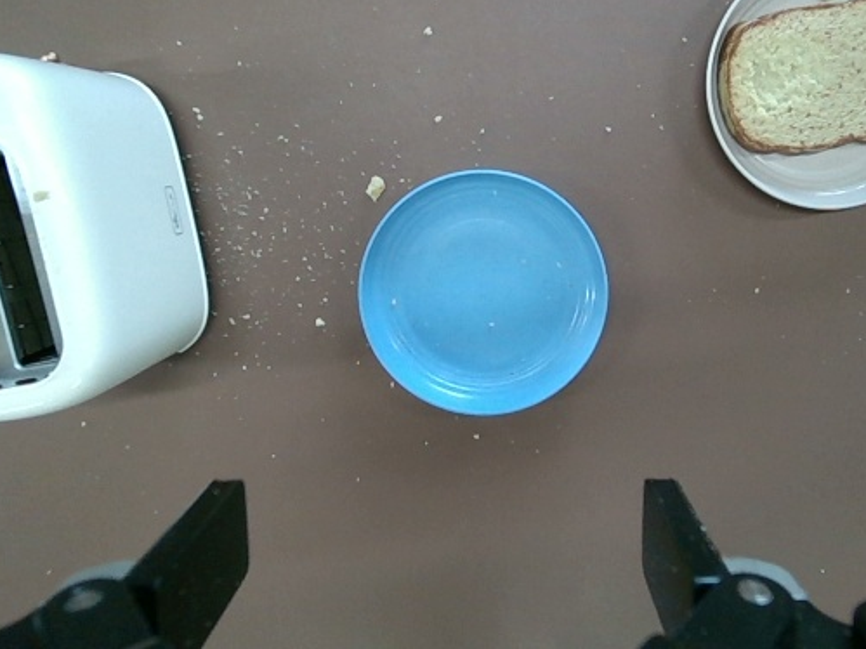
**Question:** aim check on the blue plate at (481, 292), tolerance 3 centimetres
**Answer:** yes

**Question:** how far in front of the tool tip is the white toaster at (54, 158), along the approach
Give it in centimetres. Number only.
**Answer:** 23.5

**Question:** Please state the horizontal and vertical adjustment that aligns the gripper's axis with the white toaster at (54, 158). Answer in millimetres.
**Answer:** 245 to the left / 90 up

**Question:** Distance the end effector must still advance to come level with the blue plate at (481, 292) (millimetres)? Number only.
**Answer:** 387

